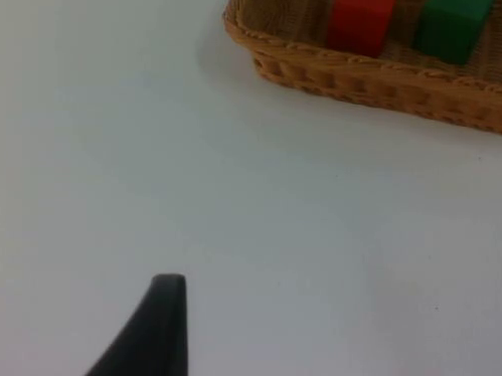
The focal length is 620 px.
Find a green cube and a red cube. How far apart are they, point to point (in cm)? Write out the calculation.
Green cube: at (455, 13), depth ~ 50.8 cm
Red cube: at (361, 14), depth ~ 52.0 cm
Difference in the image plane ~ 7.3 cm
Depth difference = 52.0 - 50.8 = 1.2 cm
Total distance = sqrt(difference in the image plane**2 + depth difference**2) = sqrt(7.3**2 + 1.2**2) = 7.4 cm
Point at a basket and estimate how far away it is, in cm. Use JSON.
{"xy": [276, 14], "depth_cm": 58.0}
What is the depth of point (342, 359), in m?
0.391
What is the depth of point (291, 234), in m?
0.450
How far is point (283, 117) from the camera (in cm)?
52.5
